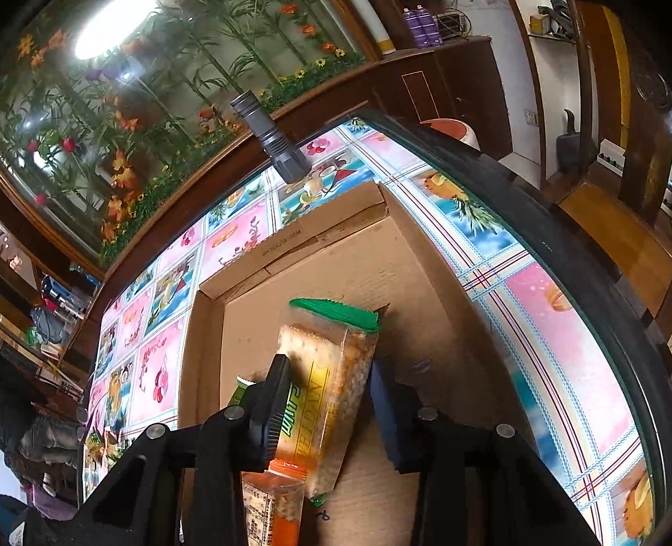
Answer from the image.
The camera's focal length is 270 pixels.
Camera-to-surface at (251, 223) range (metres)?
0.361
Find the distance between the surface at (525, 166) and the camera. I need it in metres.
1.136
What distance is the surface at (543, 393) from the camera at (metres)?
0.100
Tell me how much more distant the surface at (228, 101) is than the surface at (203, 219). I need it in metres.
0.482
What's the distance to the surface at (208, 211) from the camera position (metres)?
0.482
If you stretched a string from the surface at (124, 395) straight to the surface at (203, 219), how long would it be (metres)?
0.349
